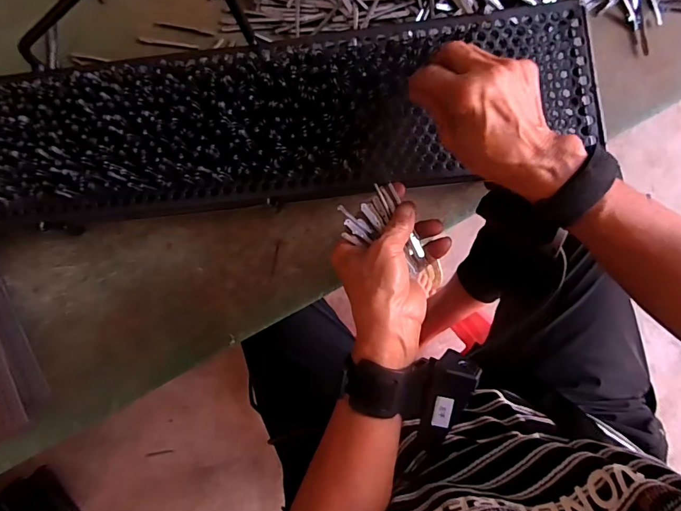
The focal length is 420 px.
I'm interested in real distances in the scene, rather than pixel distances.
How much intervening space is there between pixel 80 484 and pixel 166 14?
3.400 ft

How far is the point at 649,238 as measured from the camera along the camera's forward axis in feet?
0.919

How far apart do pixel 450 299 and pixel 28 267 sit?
56.9cm

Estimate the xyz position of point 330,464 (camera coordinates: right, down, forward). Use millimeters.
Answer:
(-7, 147, 304)

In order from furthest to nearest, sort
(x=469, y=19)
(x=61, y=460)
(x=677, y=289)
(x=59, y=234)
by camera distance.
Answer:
(x=61, y=460), (x=59, y=234), (x=469, y=19), (x=677, y=289)

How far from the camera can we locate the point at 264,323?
0.441m

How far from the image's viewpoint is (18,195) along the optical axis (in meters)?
0.382

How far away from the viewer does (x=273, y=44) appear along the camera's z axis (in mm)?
455

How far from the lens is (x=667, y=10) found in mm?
428

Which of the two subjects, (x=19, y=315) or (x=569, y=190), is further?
(x=19, y=315)

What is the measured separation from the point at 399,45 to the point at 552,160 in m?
0.169

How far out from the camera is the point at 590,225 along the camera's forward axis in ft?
0.965

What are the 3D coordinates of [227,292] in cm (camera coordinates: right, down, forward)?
(-11.8, 3.8, 43.7)

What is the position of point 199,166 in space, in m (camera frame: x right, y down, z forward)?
(-0.124, -0.079, 0.365)

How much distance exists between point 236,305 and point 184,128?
0.594ft

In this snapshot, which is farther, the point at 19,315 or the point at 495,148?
the point at 19,315

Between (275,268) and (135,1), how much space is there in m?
0.342

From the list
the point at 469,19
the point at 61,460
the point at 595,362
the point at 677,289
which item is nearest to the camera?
the point at 677,289

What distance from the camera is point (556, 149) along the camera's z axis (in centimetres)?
29.1

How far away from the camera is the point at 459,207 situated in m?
0.437

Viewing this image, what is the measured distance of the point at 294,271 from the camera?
44.3 centimetres

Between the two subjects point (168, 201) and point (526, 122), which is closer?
point (526, 122)

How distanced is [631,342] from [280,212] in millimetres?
420
